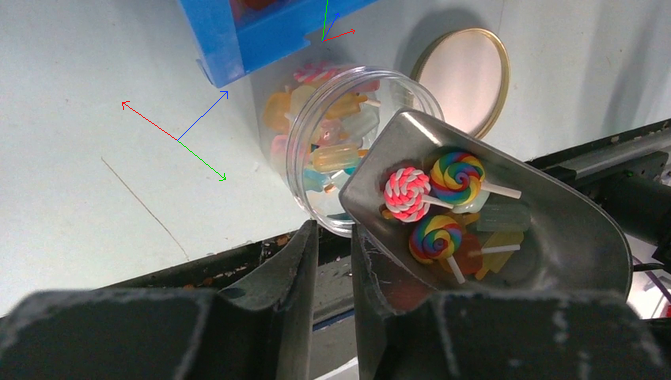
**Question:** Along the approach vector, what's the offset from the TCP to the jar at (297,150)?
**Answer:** 0.032 m

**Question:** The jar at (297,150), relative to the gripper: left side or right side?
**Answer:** Left

